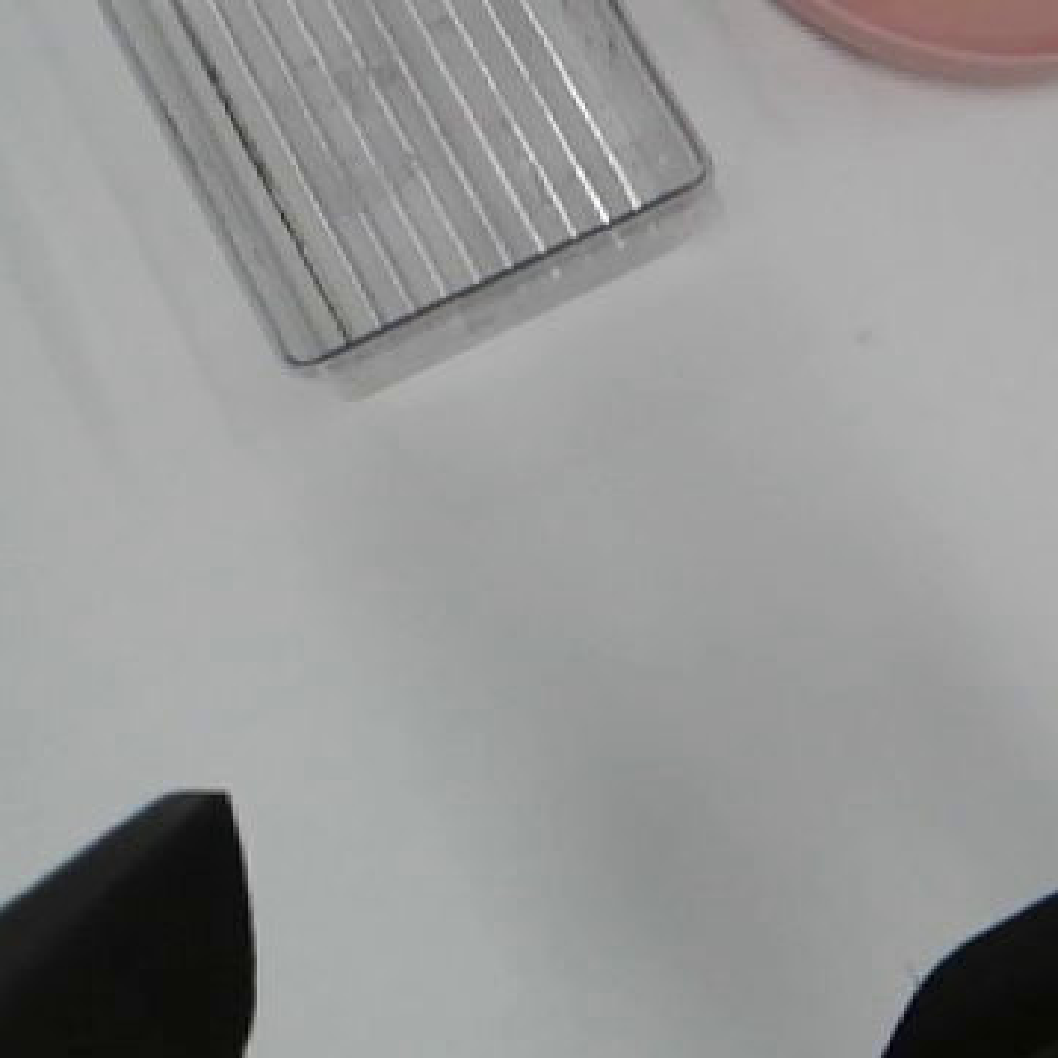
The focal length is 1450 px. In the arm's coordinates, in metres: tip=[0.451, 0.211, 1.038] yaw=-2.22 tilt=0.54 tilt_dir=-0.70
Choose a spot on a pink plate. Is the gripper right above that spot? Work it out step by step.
Pink plate: pixel (1041, 4)
Where the gripper would land: (667, 801)
Offset right in the picture ≈ 0.117 m
Offset up in the picture ≈ 0.256 m
Picture right, in the arm's axes = (cos(yaw), sin(yaw)) = (cos(-2.22), sin(-2.22)) = (-0.605, -0.797)
Picture up, in the arm's axes = (-sin(yaw), cos(yaw)) = (0.797, -0.605)
Move = offset right * picture right + offset up * picture up = 0.117 * (-0.605, -0.797) + 0.256 * (0.797, -0.605) = (0.133, -0.248) m
Target = tip + move = (0.451, 0.211) + (0.133, -0.248) = (0.584, -0.037) m
Length of the move = sqrt(0.133^2 + (-0.248)^2) = 0.281 m
Lined up (within 0.02 m)? 0.281 >= 0.02, so no
